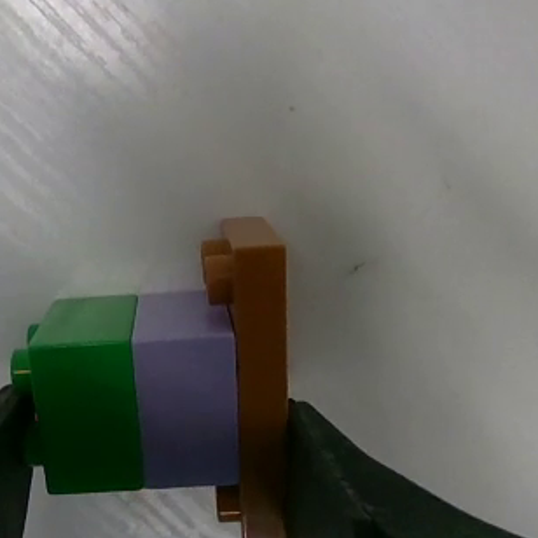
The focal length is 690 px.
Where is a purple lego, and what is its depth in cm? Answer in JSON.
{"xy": [182, 341], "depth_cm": 12.8}
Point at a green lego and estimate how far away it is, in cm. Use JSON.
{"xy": [74, 367], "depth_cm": 13.0}
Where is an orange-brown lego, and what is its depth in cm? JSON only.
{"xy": [245, 262], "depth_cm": 12.1}
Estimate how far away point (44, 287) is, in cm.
15.3
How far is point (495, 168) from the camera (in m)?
0.149
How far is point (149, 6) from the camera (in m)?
0.136
